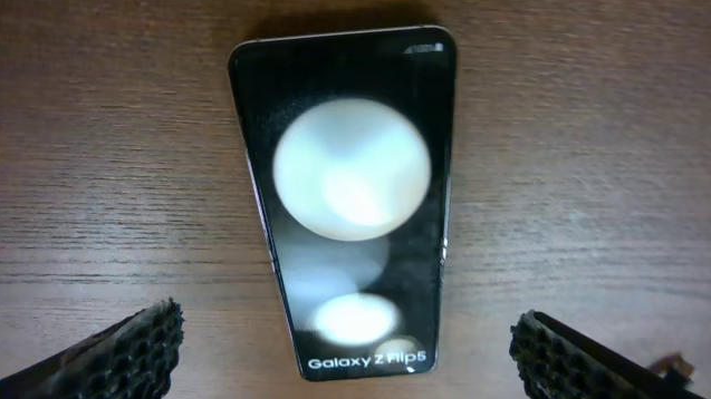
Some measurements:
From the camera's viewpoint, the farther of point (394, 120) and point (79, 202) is point (79, 202).
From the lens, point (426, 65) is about 110 mm away.
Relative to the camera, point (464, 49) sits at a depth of 119 mm.
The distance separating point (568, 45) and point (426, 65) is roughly 51 mm.
